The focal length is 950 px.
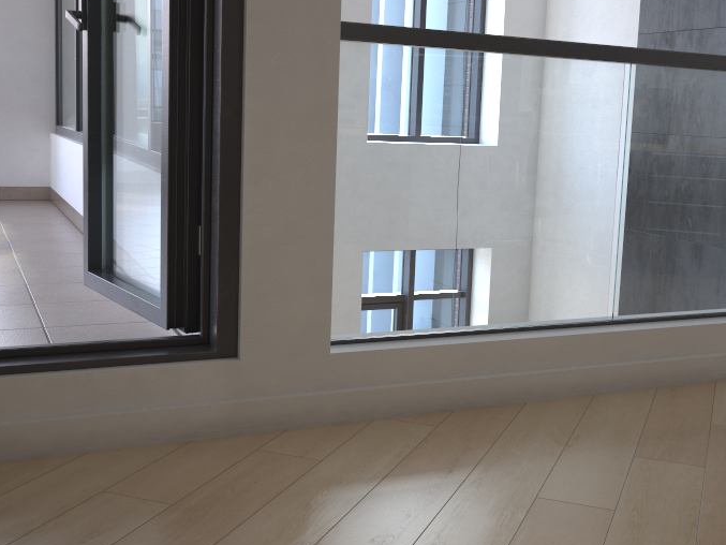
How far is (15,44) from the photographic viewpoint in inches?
275

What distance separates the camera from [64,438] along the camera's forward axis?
2379 mm

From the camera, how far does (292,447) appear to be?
2.47m

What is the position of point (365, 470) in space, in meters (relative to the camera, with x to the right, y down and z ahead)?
(0.01, 0.48, 2.32)

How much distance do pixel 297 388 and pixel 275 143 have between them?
667mm

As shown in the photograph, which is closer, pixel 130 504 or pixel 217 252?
pixel 130 504

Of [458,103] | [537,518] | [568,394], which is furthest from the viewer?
[568,394]

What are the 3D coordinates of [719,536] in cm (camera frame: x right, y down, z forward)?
(76, 56, 199)

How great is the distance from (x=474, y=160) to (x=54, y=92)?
203 inches

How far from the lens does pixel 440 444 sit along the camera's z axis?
2.51 metres

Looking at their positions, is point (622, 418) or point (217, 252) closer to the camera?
point (217, 252)

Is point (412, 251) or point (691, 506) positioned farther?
point (412, 251)

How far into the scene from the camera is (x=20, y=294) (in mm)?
3787

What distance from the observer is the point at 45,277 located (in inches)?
164

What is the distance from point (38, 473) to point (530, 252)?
1.53 meters

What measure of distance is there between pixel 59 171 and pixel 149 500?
16.1ft

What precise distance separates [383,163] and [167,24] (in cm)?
69

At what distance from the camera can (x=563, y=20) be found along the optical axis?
27.5ft

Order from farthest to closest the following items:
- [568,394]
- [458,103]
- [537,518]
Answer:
1. [568,394]
2. [458,103]
3. [537,518]

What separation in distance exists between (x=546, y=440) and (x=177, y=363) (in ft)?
3.28

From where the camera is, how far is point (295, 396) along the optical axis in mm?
2595

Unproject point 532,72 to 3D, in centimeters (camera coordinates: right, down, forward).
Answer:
(51, -61, 283)

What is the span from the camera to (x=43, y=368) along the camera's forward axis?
7.79 feet
